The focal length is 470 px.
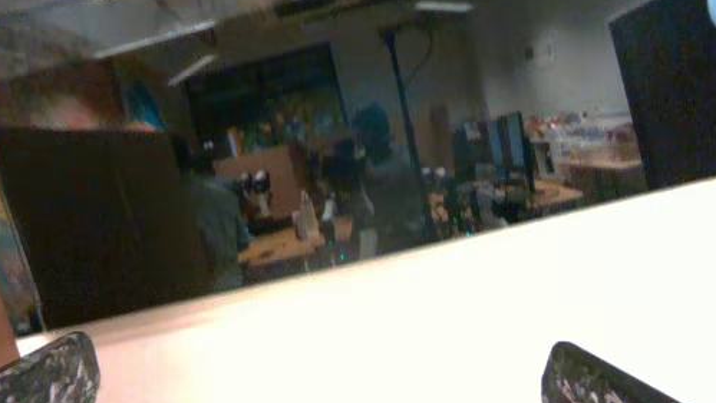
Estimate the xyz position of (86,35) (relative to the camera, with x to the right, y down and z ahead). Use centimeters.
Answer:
(-131.5, -80.8, 215.9)

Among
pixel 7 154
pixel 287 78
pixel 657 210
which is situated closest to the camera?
pixel 657 210

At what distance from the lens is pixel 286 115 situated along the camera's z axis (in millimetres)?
2952

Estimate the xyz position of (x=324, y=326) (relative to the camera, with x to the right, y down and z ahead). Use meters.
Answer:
(-0.053, 0.197, 0.738)

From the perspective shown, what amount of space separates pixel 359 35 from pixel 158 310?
243.4 cm

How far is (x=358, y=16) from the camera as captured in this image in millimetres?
2790

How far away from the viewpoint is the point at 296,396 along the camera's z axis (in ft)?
2.466

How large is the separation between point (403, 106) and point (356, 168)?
0.486 m

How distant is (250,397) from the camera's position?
0.750 m

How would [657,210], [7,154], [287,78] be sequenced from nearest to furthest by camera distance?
[657,210], [7,154], [287,78]

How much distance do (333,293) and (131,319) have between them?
13.34 inches

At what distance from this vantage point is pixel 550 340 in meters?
0.748

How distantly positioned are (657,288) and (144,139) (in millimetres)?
1303

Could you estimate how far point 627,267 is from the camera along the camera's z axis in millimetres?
736

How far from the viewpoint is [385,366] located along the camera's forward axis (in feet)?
2.453

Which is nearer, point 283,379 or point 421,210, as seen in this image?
point 283,379

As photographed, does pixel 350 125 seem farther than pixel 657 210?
Yes

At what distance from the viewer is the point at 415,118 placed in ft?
9.631

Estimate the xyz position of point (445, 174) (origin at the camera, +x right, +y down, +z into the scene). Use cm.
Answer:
(54.3, -17.2, 296.1)

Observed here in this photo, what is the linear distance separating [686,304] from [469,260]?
0.342 m

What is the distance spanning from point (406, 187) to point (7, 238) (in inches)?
94.18

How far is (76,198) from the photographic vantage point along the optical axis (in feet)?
3.243

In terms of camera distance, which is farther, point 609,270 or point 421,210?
point 421,210
